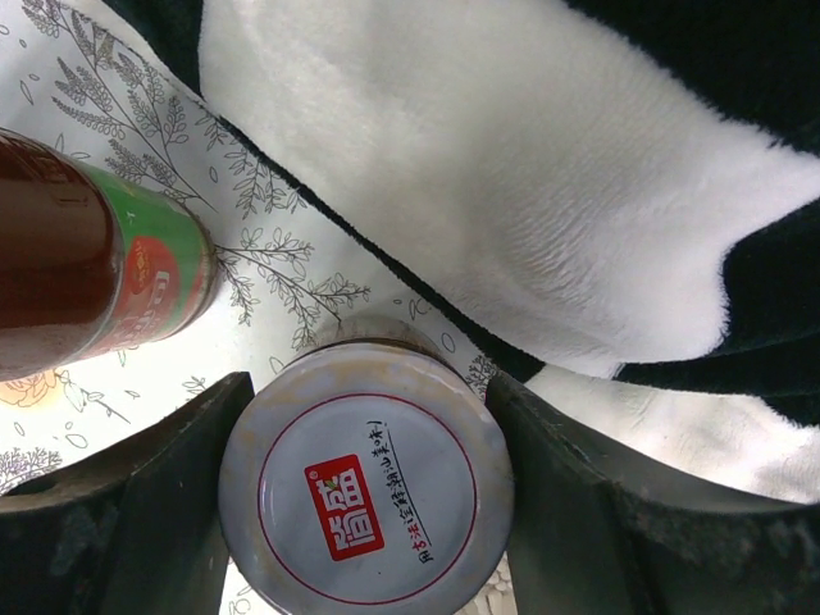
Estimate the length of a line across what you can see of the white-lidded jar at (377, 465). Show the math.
Real size ≈ 5.5 cm
Edges: (222, 465), (509, 465)
Size in pixels = 509 − 222 = 287 px
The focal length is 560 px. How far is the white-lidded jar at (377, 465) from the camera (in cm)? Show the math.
Distance from the camera = focal length × real size ÷ size in pixels = 560 × 5.5 ÷ 287 = 10.7 cm
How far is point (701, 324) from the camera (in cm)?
12.9
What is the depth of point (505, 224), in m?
0.102
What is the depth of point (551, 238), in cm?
10.0
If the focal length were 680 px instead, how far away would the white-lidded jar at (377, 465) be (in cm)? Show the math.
Distance from the camera = focal length × real size ÷ size in pixels = 680 × 5.5 ÷ 287 = 13.0 cm
